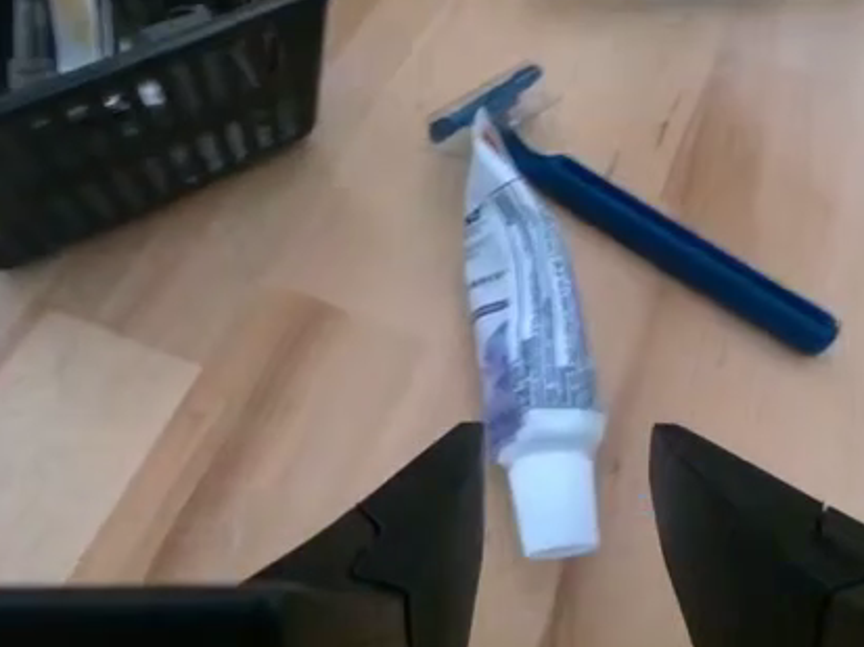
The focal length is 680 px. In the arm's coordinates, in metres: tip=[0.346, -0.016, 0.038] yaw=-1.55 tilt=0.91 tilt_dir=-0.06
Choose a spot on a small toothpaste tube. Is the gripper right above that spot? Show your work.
Small toothpaste tube: pixel (538, 377)
Going straight down, the gripper lands at: (549, 506)
Error right in the image ≈ -0.002 m
Error up in the image ≈ 0.025 m
Image right, in the arm's axes = (cos(yaw), sin(yaw)) = (cos(-1.55), sin(-1.55)) = (0.021, -1.000)
Image up, in the arm's axes = (-sin(yaw), cos(yaw)) = (1.000, 0.021)
Move = error right × image right + error up × image up = -0.002 × (0.021, -1.000) + 0.025 × (1.000, 0.021) = (0.025, 0.003) m
Goal = tip + move = (0.346, -0.016) + (0.025, 0.003) = (0.371, -0.013) m
Length of the move = √(0.025² + 0.003²) = 0.025 m
Lined up (within 0.02 m)? 0.025 ≥ 0.02, so no
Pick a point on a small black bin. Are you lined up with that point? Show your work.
Small black bin: pixel (28, 170)
Going straight down, the gripper lands at: (549, 506)
Error right in the image ≈ -0.108 m
Error up in the image ≈ 0.059 m
Image right, in the arm's axes = (cos(yaw), sin(yaw)) = (cos(-1.55), sin(-1.55)) = (0.021, -1.000)
Image up, in the arm's axes = (-sin(yaw), cos(yaw)) = (1.000, 0.021)
Move = error right × image right + error up × image up = -0.108 × (0.021, -1.000) + 0.059 × (1.000, 0.021) = (0.057, 0.109) m
Goal = tip + move = (0.346, -0.016) + (0.057, 0.109) = (0.403, 0.093) m
Length of the move = √(0.057² + 0.109²) = 0.123 m
Lined up (within 0.02 m)? 0.123 ≥ 0.02, so no
